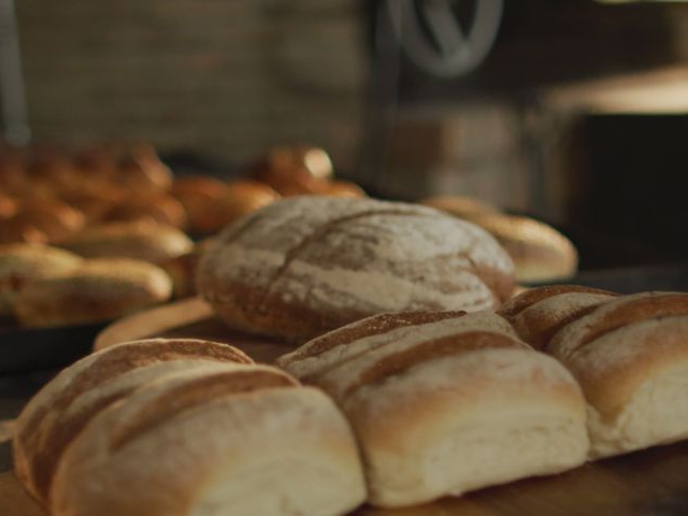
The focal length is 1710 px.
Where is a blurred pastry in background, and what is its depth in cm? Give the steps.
Position in the image: (92, 292)
Edge pixels: (13, 307), (170, 277)
Apparent size = sqrt((170 - 13)^2 + (307 - 277)^2) = 160 px
Physical size ≈ 10.3 cm
Distance from the camera = focal length * physical size / apparent size = 1710 * 10.3 / 160 = 110.1 cm
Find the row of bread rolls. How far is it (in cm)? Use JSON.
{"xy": [380, 414], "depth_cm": 72.4}
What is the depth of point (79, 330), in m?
1.06
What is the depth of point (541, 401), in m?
0.74
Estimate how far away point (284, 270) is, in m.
0.99
